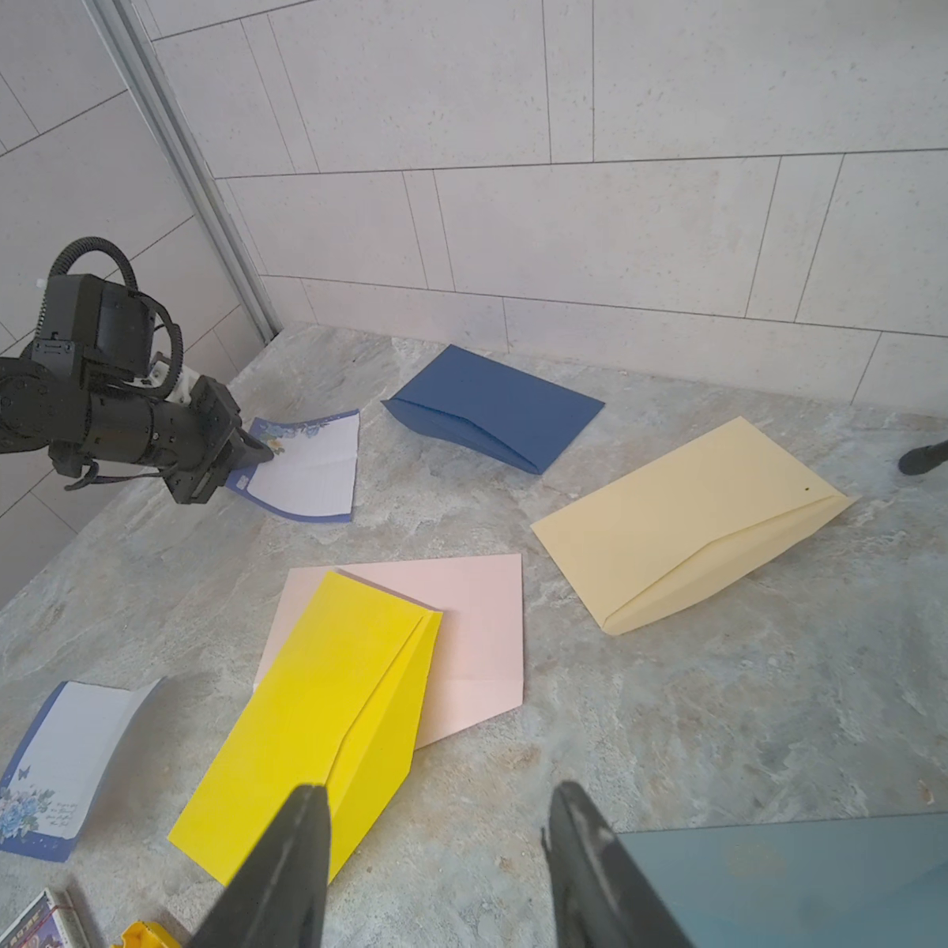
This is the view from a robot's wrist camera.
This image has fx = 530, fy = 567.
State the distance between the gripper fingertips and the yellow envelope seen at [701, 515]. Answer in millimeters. 417
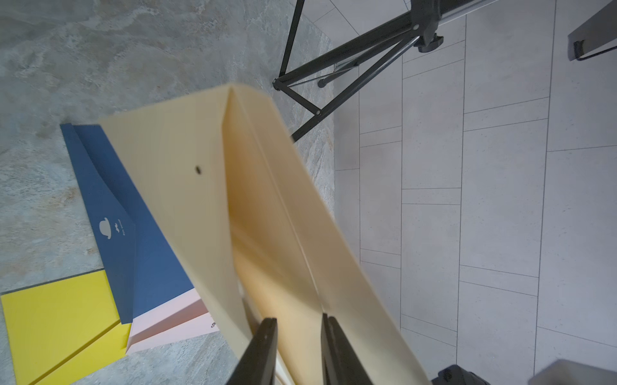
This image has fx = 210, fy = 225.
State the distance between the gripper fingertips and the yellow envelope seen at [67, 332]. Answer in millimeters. 296
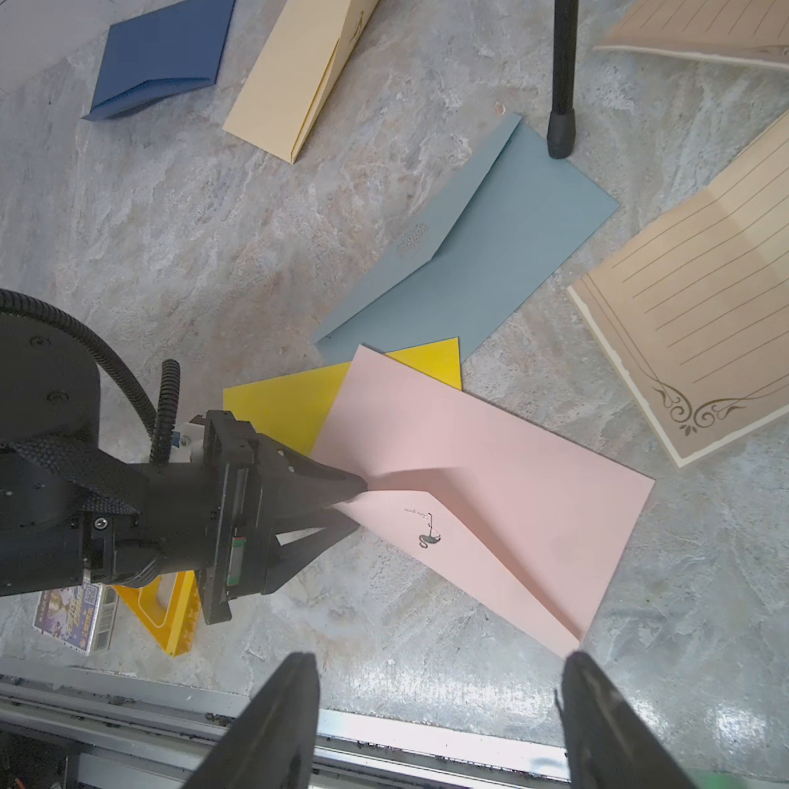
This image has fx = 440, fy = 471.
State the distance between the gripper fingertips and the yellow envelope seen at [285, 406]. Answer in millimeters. 303
